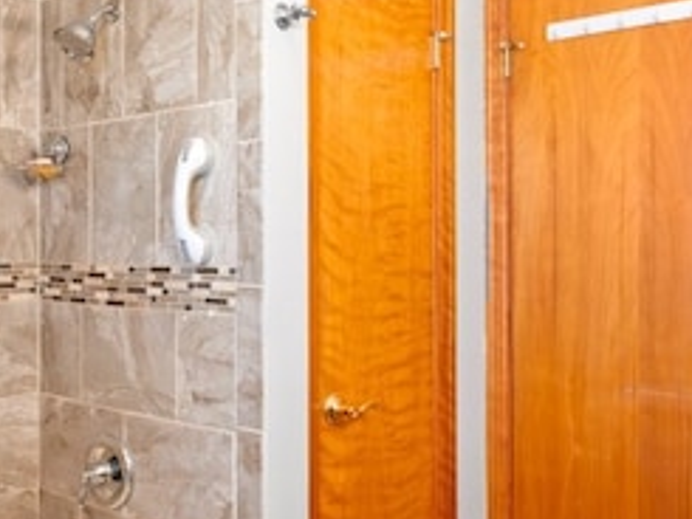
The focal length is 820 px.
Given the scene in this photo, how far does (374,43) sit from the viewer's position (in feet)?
6.94

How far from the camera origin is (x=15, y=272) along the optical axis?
2138 millimetres

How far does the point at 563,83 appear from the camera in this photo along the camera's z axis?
240cm

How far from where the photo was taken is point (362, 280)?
6.79 feet

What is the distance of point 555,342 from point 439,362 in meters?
0.35

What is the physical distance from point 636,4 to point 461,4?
0.46 m

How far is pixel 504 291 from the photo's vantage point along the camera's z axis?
2.50 m

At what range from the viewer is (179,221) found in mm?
1755

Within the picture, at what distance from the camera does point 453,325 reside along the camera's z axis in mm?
2365

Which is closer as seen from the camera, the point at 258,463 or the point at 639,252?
the point at 258,463

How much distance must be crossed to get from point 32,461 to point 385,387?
985 mm

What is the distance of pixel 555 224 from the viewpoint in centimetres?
242

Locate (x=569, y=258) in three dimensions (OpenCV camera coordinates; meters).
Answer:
(0.61, -0.01, 2.40)

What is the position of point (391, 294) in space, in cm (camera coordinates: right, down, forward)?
(11, 9, 218)

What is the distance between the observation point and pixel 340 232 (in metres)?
1.99

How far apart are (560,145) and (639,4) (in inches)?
16.5

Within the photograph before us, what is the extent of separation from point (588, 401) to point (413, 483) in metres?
0.54

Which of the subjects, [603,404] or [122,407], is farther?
[603,404]

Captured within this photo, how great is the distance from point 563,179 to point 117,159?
1248 millimetres

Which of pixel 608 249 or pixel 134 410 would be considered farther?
pixel 608 249

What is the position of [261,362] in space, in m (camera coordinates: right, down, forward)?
(-0.19, 0.22, 1.75)
